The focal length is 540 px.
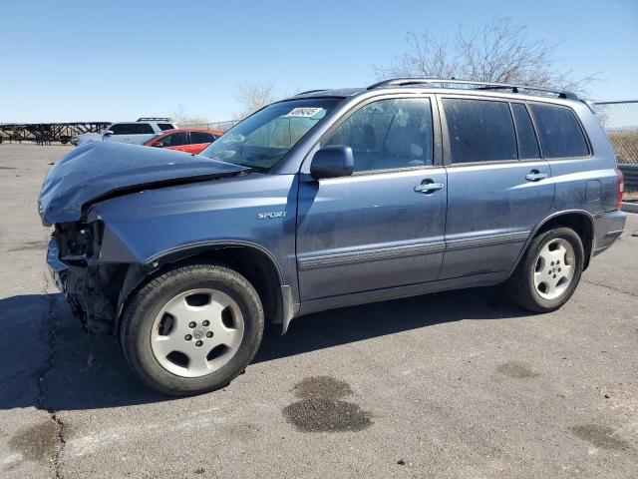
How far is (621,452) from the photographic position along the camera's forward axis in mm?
2746

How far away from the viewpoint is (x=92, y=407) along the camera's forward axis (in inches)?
123

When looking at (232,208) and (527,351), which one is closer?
(232,208)

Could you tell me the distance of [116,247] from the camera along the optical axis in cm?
296

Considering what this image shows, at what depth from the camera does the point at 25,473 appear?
2.51 m

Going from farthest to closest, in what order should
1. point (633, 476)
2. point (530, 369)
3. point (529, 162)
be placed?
point (529, 162) → point (530, 369) → point (633, 476)

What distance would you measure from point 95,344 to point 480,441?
9.11 ft

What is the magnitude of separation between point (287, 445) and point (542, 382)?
1784 millimetres

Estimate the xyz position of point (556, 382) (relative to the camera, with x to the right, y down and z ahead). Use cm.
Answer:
(155, 93, 350)

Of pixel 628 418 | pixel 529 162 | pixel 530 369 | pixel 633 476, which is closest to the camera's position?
pixel 633 476

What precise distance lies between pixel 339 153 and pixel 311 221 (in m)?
0.46

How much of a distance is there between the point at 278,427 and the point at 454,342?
5.75 ft

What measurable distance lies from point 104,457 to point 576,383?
287 centimetres

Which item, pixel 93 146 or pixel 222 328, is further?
pixel 93 146

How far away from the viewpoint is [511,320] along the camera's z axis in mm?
4625

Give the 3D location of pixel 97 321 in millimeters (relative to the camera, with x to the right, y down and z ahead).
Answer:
(-1351, 501, 3266)

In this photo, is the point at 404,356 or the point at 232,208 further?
the point at 404,356

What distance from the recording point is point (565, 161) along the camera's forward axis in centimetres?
464

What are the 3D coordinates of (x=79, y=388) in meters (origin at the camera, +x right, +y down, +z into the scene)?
(-1.49, 0.93, 3.33)

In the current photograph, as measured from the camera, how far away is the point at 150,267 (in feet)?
10.2

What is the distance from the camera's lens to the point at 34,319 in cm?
443

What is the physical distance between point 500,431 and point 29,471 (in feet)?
7.83

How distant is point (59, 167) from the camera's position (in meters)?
3.93
